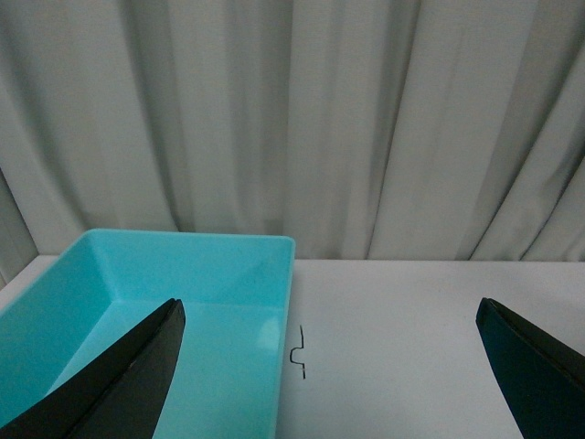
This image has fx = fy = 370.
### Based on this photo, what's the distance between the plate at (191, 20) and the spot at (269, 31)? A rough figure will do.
I can't find the plate in this picture.

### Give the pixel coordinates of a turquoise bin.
(120, 312)

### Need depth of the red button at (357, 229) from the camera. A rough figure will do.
I can't find the red button in this picture.

